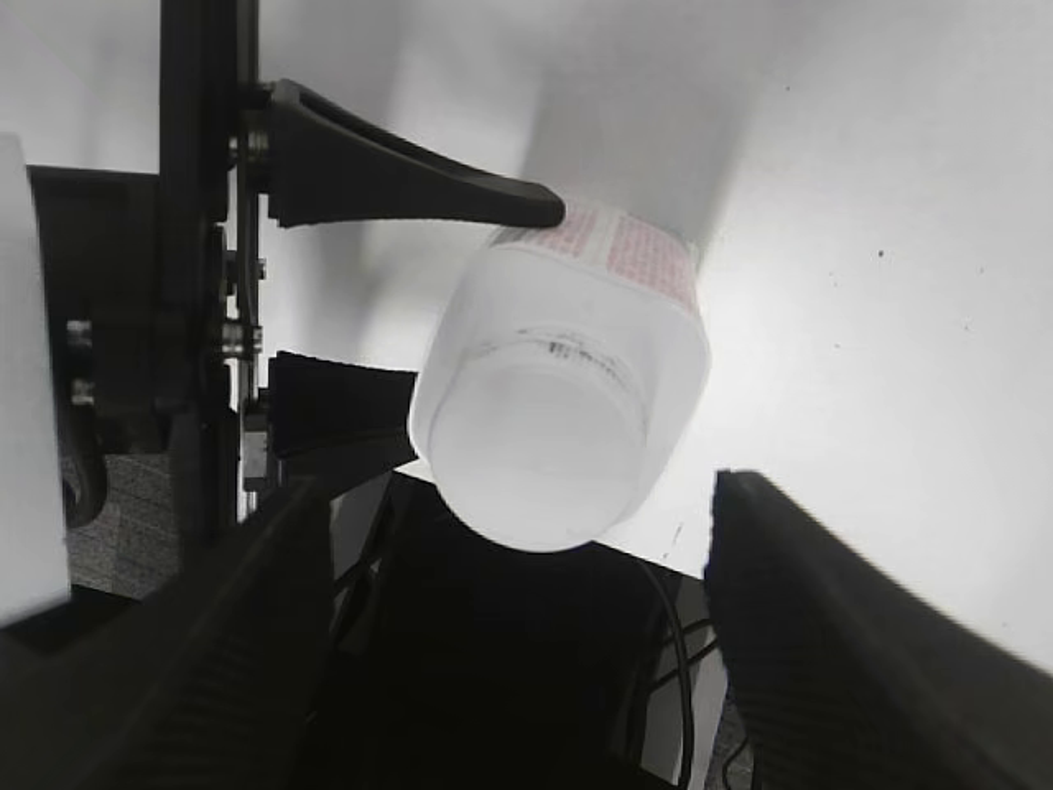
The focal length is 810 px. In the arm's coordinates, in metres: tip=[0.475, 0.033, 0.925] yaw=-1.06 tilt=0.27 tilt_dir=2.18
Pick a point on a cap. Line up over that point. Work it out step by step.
Cap: at (552, 446)
Where the gripper would land: (555, 453)
Gap right in the picture ≈ -0.002 m
Gap up in the picture ≈ 0.001 m
Picture right, in the arm's axes = (cos(yaw), sin(yaw)) = (cos(-1.06), sin(-1.06)) = (0.489, -0.872)
Picture up, in the arm's axes = (-sin(yaw), cos(yaw)) = (0.872, 0.489)
Move = gap right × picture right + gap up × picture up = -0.002 × (0.489, -0.872) + 0.001 × (0.872, 0.489) = (0.000, 0.002) m
Goal = tip + move = (0.475, 0.033) + (0.000, 0.002) = (0.475, 0.035) m
Distance to move = √(0.000² + 0.002²) = 0.002 m
Lined up to begin with (within 0.02 m)? 0.002 < 0.02, so yes
